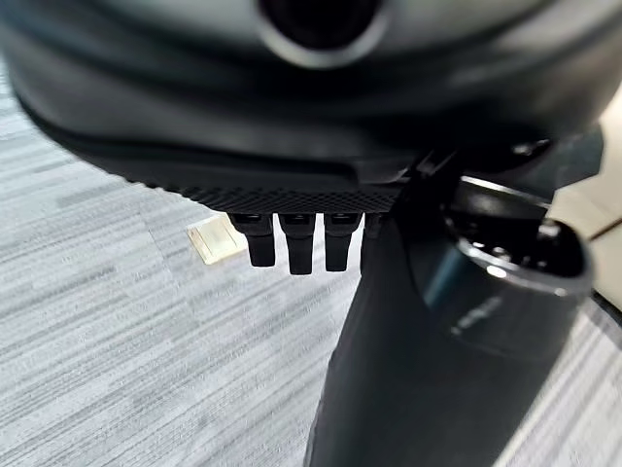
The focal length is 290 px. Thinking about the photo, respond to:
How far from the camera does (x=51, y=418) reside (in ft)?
1.706

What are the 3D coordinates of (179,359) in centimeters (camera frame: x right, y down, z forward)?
(-29.5, 23.1, 59.7)

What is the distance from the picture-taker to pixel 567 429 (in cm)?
72.4

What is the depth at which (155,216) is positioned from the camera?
70.9 cm

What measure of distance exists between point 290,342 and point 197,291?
23.6 centimetres

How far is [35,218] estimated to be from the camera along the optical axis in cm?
65.5

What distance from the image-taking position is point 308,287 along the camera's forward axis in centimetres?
71.4

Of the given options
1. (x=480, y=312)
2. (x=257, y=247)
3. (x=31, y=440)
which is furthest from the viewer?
(x=31, y=440)

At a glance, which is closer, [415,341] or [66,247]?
[415,341]

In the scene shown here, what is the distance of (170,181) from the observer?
0.066 meters

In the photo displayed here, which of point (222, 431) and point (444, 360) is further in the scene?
point (222, 431)

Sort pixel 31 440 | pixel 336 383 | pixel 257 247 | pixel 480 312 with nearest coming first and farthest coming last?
pixel 480 312 < pixel 336 383 < pixel 257 247 < pixel 31 440

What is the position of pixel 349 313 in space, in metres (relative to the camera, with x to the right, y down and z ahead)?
(0.007, 0.020, 0.088)

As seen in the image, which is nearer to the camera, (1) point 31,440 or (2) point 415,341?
(2) point 415,341

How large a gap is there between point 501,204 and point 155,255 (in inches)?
29.34

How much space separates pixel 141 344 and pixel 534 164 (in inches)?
27.93

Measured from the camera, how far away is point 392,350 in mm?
69

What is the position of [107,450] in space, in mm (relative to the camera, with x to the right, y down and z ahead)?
(-387, 365, 519)

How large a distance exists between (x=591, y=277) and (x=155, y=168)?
0.086 meters

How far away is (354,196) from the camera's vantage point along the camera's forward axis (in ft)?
0.260

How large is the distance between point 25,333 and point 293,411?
1.789 feet

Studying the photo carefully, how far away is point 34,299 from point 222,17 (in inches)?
31.85

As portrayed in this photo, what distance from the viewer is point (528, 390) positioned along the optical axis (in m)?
0.063
